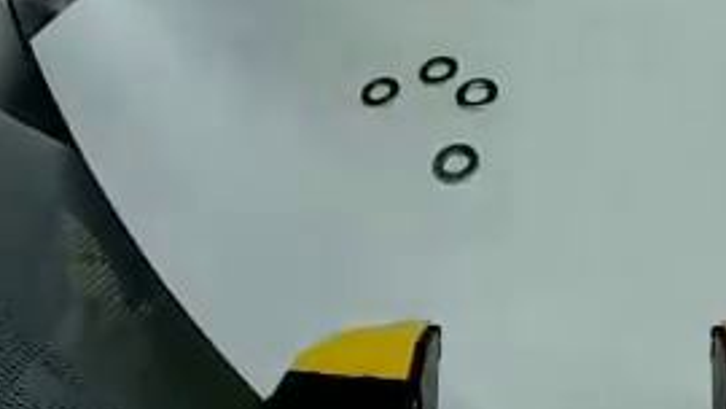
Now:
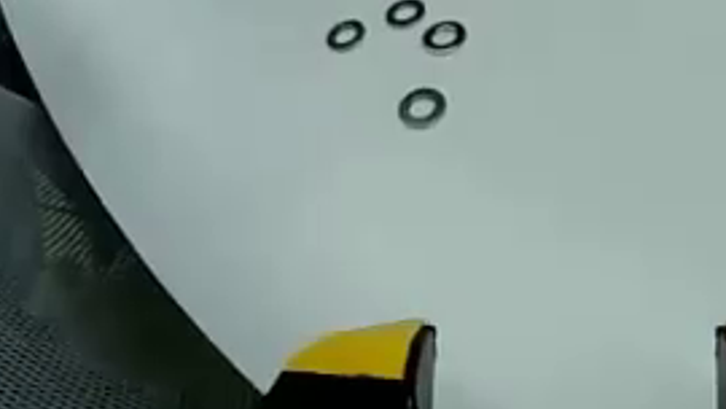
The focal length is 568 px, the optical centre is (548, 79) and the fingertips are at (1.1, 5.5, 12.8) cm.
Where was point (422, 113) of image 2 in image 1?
[456, 168]
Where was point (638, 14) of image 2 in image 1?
[665, 67]
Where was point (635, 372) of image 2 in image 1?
[643, 403]
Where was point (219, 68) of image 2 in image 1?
[253, 121]
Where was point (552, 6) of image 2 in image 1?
[581, 61]
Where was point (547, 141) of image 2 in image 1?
[576, 193]
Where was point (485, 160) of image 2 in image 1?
[515, 212]
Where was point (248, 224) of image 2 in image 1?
[282, 272]
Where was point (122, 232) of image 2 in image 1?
[153, 270]
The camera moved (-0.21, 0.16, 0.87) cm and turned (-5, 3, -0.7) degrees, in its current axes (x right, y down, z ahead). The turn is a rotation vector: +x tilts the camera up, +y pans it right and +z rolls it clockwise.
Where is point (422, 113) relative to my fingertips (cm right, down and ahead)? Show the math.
Match in image 1: (456, 168)
Lens distortion: small
With the camera's turn undone = (456, 168) rotated by (5, -3, 0.7) degrees = (425, 117)
Disparity in y = 117 − 113 = 4 px, too small to triangulate
Depth by eye ≈ 21.4 cm
Right of the camera = (x − centre x) × depth / focal length = (422 − 548) × 21.4 / 568 = -4.7 cm
Down from the camera = (y − centre y) × depth / focal length = (113 − 79) × 21.4 / 568 = 1.3 cm
Offset = (right, down, depth) − fingertips = (-4.7, 1.3, 21.4) − (1.1, 5.5, 12.8) = (-5.8, -4.2, 8.6) cm
If I closed now, would that point be between the fingertips? no
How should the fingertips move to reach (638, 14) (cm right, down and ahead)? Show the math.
Match in image 1: (665, 67)
Lens distortion: small
With the camera's turn undone = (665, 67) rotated by (5, -3, 0.7) degrees = (635, 19)
Disparity in y = 19 − 14 = 5 px, too small to triangulate
Depth by eye ≈ 24.3 cm
Right of the camera = (x − centre x) × depth / focal length = (638 − 548) × 24.3 / 568 = 3.9 cm
Down from the camera = (y − centre y) × depth / focal length = (14 − 79) × 24.3 / 568 = -2.8 cm
Offset = (right, down, depth) − fingertips = (3.9, -2.8, 24.3) − (1.1, 5.5, 12.8) = (2.8, -8.3, 11.5) cm
If I closed now, would that point be between the fingertips? no
